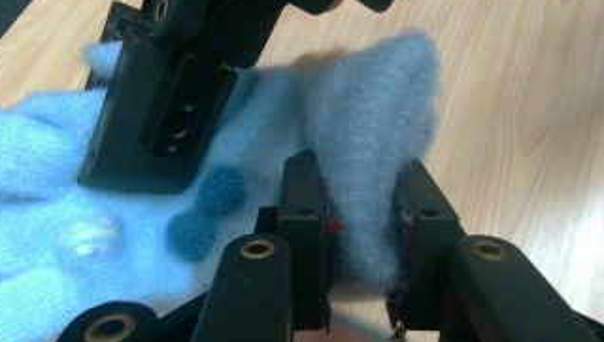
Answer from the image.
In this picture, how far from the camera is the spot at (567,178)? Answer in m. The depth is 0.233 meters.
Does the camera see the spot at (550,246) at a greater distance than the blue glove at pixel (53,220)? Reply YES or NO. YES
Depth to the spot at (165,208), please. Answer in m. Somewhere near 0.119 meters.
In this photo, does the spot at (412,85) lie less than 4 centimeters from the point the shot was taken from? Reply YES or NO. NO
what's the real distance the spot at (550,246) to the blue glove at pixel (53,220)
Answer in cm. Somewhere around 23.2 centimeters.
